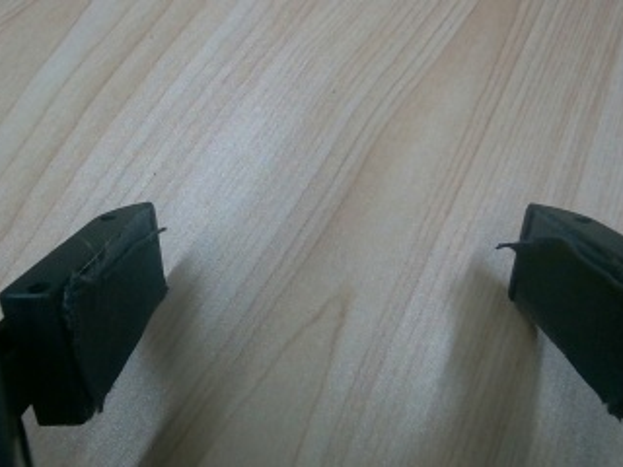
<question>I'd like to know which is nearer the camera: the point at (234, 390) or the point at (331, 26). Format: JSON</question>
<answer>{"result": "point at (234, 390)"}</answer>
<question>In this picture, how far from the camera is the point at (139, 137), in inches? A rough figure will do. Format: JSON</question>
<answer>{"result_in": 5}</answer>
<question>Can you tell how far the point at (294, 277) is from the camera, in inches? A rough figure will do. Format: JSON</question>
<answer>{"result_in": 4}</answer>
<question>Tell me the distance between the point at (152, 444) and the point at (139, 137). [inches] A rough figure will do. Format: JSON</question>
<answer>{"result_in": 3}</answer>
<question>What is the distance between the point at (20, 213) and the point at (294, 277), measured point to point, in inches? A rough figure will do. Format: JSON</question>
<answer>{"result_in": 3}</answer>
<question>Am I right that the point at (20, 213) is closer to the camera than the point at (152, 444), or not? Format: JSON</question>
<answer>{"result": false}</answer>
<question>I'd like the distance from the camera to the point at (207, 154). [inches] A rough figure will do. Format: JSON</question>
<answer>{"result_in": 5}</answer>
